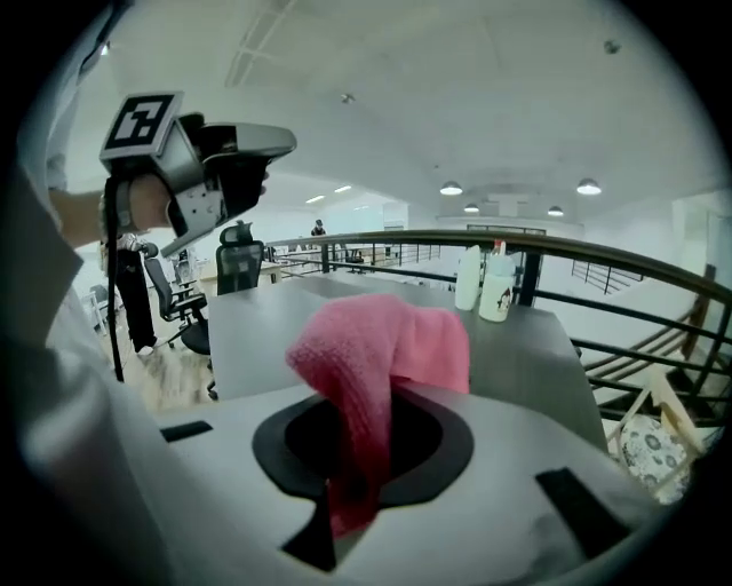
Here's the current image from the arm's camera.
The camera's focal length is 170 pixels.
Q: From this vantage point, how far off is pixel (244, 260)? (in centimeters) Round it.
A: 113
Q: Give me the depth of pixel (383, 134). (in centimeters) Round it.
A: 306
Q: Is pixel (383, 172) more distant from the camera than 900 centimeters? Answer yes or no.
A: no
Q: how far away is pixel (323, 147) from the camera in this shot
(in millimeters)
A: 2509
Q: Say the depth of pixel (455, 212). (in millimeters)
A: 6177
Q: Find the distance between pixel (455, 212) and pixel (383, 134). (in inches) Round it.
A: 176
